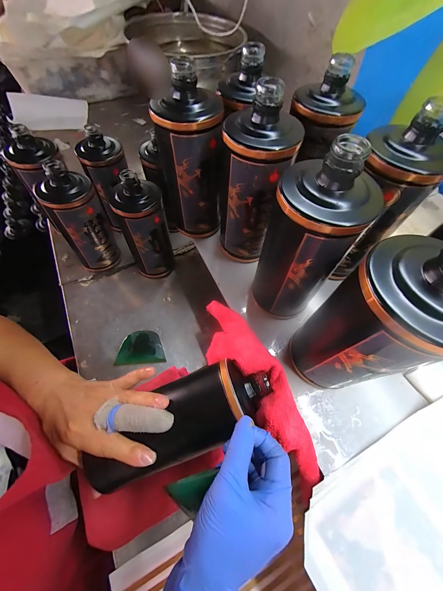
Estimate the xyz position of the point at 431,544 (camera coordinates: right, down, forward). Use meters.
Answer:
(0.186, 0.221, 0.196)

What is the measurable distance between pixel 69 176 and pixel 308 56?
2.031ft

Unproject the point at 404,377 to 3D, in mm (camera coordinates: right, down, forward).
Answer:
(221, 98, 266)

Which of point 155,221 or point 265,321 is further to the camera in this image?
point 155,221

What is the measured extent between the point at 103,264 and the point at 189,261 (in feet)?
0.572

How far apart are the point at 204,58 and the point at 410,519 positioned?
867 mm

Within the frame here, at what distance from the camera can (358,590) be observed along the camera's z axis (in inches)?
7.18

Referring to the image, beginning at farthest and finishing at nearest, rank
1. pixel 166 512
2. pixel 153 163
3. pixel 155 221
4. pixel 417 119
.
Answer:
1. pixel 153 163
2. pixel 155 221
3. pixel 166 512
4. pixel 417 119

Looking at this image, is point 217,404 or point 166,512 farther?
point 166,512

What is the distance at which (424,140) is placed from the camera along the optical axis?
19.1 cm

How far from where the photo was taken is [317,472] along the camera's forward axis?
22.1cm

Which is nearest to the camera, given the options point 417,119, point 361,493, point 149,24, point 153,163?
point 417,119

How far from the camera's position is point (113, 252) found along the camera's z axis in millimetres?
449

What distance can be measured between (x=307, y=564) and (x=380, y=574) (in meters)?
0.062

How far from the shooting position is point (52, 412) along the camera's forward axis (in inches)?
9.39

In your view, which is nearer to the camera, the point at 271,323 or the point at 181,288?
the point at 271,323

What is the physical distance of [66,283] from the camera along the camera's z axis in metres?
0.444

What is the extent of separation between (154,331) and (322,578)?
0.346 metres

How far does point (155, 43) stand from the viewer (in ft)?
2.172

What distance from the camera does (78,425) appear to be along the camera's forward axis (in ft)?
0.704

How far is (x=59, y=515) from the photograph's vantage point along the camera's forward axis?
245mm

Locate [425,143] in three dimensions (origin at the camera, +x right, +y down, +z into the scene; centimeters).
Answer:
(17.7, -13.2, 19.3)

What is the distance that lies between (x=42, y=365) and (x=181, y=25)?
0.960 meters
